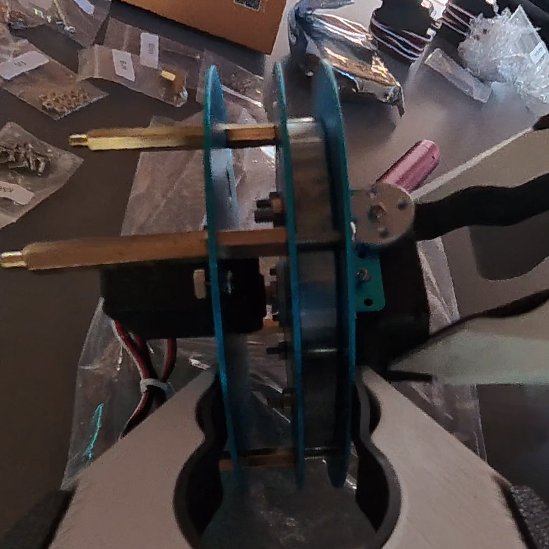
> Let me know the depth of the spot at [457, 111].
48.6 cm or so.
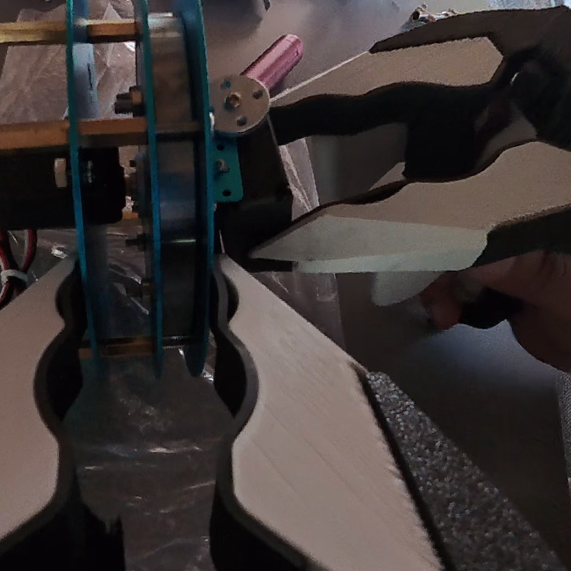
> Let me know the depth of the spot at [140, 141].
11.8 cm or so.
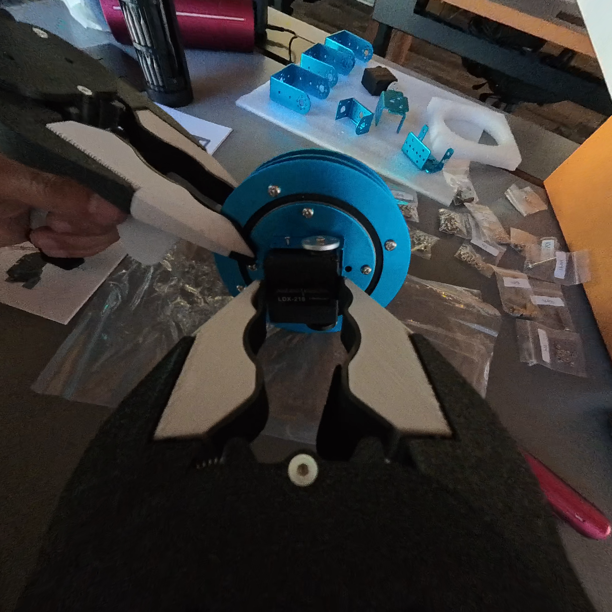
> Let me know the depth of the spot at [93, 49].
36.4 cm or so.
